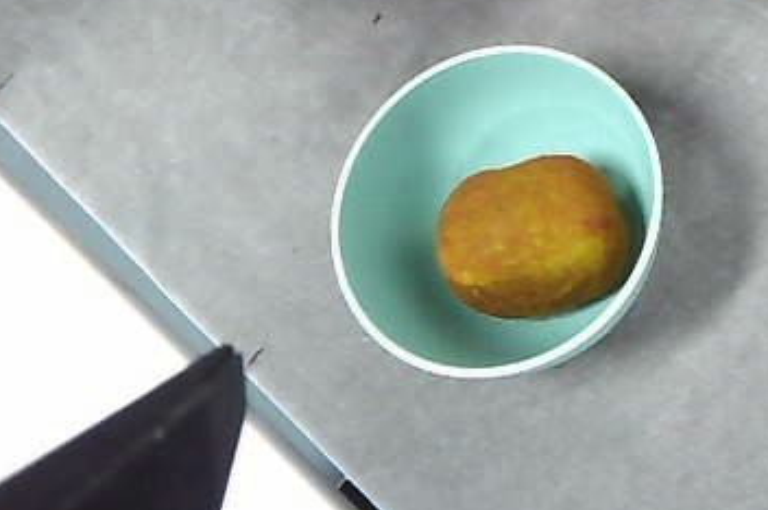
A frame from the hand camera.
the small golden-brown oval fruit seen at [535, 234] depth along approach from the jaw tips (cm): 19.7
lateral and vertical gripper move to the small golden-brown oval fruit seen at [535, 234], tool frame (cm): right by 0.5; down by 8.0
